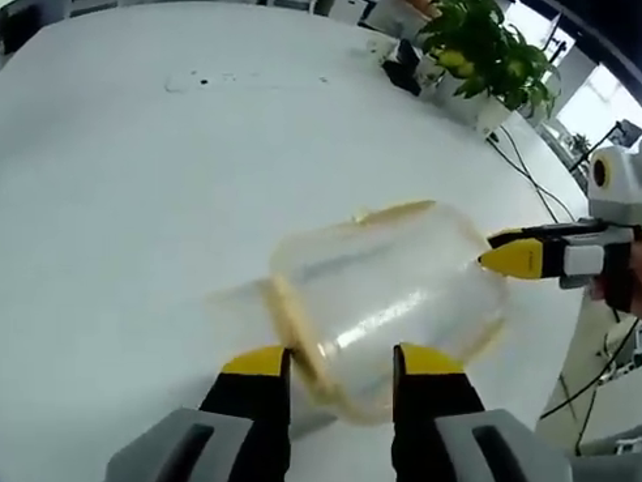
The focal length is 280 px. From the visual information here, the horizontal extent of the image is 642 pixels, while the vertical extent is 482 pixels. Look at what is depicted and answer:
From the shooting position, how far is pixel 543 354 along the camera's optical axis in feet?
0.856

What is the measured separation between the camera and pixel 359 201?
0.930ft

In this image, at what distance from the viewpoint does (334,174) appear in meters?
0.293

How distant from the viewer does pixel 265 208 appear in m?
0.238

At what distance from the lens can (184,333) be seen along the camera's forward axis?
16.1cm

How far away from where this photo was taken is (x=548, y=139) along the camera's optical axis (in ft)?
7.937

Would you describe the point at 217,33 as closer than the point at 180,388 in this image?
No

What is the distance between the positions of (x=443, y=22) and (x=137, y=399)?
2.561 ft

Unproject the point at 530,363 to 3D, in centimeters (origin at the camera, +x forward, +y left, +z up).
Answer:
(24.5, -25.5, -16.0)

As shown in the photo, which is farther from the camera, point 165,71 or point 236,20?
point 236,20

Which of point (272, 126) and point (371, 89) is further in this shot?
point (371, 89)

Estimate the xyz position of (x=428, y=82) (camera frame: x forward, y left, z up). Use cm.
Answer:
(59.1, -27.4, 40.8)

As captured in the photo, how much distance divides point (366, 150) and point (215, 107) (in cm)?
19.8

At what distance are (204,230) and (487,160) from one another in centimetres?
57.4

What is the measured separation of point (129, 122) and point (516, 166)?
821 millimetres

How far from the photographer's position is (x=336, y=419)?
164 millimetres

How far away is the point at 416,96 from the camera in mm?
550
